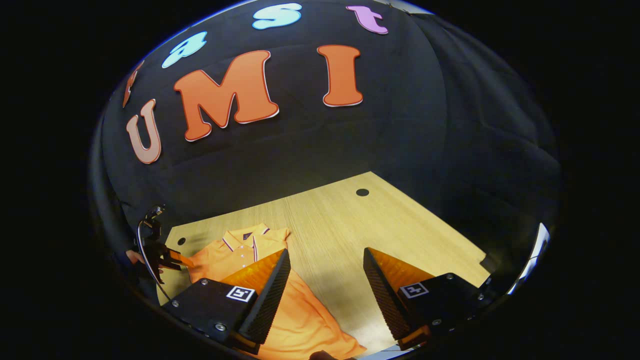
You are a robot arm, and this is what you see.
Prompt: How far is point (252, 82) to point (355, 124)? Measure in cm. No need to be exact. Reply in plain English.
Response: The vector from point (252, 82) to point (355, 124) has a length of 42 cm.

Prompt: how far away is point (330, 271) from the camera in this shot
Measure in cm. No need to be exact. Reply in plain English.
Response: The scene depth at point (330, 271) is 34 cm.

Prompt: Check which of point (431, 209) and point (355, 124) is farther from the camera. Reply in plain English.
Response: Comparing point (355, 124) and point (431, 209), the more distant object is point (431, 209).

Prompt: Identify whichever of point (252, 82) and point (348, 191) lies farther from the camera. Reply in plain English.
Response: Of point (252, 82) and point (348, 191), the more remote from the camera is point (348, 191).

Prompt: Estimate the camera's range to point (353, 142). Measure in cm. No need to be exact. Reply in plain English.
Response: The camera's distance to point (353, 142) comes out to 63 cm.

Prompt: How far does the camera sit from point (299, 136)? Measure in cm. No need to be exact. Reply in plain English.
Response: The camera sees point (299, 136) at a depth of 55 cm.

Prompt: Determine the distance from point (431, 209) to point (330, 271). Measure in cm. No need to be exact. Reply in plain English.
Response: The direct distance between point (431, 209) and point (330, 271) works out to 76 cm.

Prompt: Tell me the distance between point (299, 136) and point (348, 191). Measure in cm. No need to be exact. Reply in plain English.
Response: Measured point to point, point (299, 136) and point (348, 191) are 32 cm apart.

